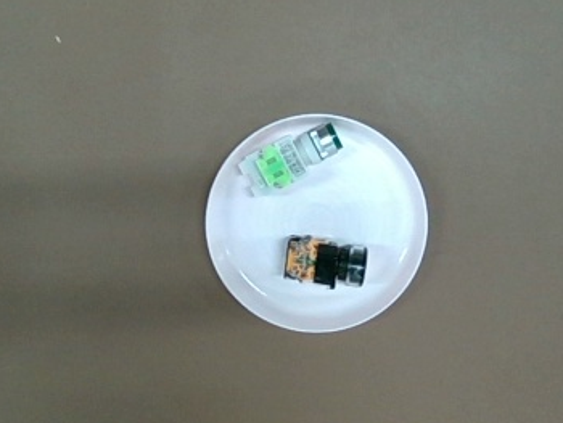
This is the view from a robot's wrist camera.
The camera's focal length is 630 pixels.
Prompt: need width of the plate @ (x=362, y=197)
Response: 18.4 cm

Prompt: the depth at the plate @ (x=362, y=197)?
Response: 52.7 cm

